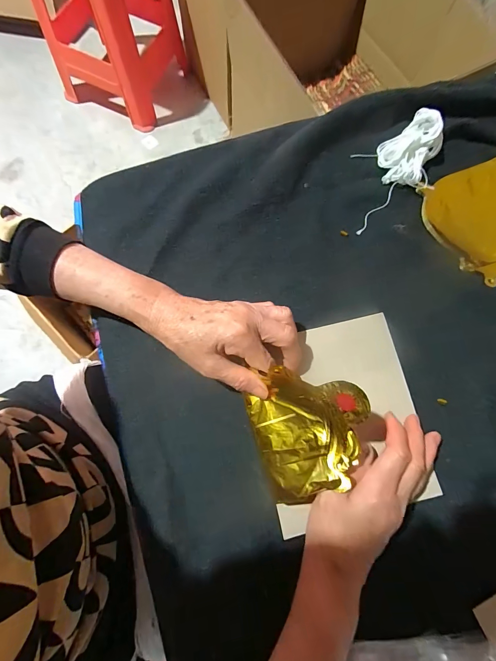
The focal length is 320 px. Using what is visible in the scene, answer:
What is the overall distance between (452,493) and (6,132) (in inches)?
66.04

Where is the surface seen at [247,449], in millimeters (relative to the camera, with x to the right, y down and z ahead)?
(0, 120, 321)

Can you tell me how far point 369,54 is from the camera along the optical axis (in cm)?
91.5

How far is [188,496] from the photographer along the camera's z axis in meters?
0.307

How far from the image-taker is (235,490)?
309 millimetres

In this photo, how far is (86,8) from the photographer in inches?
45.09

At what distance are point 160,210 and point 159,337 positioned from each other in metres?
0.166

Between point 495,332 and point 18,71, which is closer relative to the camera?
point 495,332

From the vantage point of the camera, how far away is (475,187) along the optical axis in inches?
15.35

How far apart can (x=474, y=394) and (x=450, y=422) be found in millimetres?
41

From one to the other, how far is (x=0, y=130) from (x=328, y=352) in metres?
1.523

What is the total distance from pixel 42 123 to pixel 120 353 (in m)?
1.344

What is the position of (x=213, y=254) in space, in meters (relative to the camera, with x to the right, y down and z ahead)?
(-0.040, -0.087, 0.368)

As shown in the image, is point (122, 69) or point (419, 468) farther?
point (122, 69)

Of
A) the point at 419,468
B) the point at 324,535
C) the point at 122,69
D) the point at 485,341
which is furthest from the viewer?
the point at 122,69

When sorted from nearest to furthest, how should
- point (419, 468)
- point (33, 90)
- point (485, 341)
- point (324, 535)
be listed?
point (324, 535)
point (419, 468)
point (485, 341)
point (33, 90)

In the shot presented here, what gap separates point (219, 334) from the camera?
28.6 cm

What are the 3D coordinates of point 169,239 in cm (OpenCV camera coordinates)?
(-9.1, -10.6, 36.7)

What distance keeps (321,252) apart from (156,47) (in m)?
1.296

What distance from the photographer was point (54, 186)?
1.179 m

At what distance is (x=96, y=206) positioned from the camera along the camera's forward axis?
37.9 centimetres

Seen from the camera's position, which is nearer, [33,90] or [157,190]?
[157,190]

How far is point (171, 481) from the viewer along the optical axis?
31.1cm
